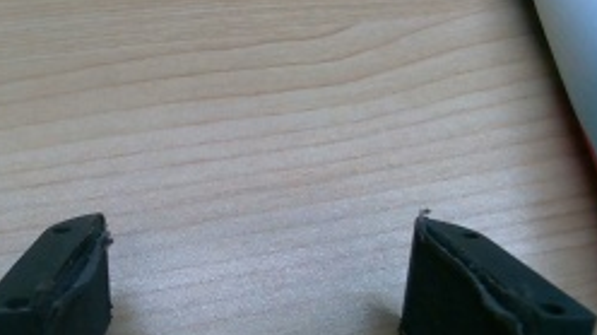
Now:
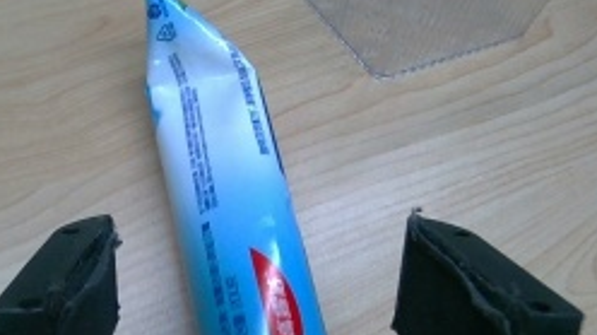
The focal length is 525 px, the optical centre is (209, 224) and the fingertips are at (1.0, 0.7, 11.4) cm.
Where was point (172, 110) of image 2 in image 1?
out of view
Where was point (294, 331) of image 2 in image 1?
out of view
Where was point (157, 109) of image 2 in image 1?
out of view
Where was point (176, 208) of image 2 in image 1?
[583, 72]
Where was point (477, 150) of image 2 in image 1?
out of view
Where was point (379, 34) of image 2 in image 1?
out of view
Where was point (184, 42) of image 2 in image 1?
out of view
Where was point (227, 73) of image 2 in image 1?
out of view
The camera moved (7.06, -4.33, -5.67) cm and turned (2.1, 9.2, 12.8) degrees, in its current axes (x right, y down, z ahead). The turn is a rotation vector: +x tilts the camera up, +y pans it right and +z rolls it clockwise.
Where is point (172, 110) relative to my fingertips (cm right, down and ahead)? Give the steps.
Same point in image 1: out of view, so can't triangulate
Depth ≈ 20.8 cm
Right of the camera = (x − centre x) × depth / focal length = (172 − 209) × 20.8 / 525 = -1.5 cm
Down from the camera = (y − centre y) × depth / focal length = (110 − 224) × 20.8 / 525 = -4.5 cm
From the fingertips = (right, down, depth) − fingertips = (-1.5, -4.5, 20.8) − (1.0, 0.7, 11.4) = (-2.5, -5.2, 9.4) cm
Between the fingers? no
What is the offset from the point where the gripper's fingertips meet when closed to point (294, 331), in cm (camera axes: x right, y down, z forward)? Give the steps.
Same point in image 1: out of view, so can't triangulate
Depth ≈ 14.7 cm
Right of the camera = (x − centre x) × depth / focal length = (294 − 209) × 14.7 / 525 = 2.4 cm
Down from the camera = (y − centre y) × depth / focal length = (331 − 224) × 14.7 / 525 = 3.0 cm
From the fingertips = (right, down, depth) − fingertips = (2.4, 3.0, 14.7) − (1.0, 0.7, 11.4) = (1.4, 2.3, 3.3) cm
Between the fingers? no
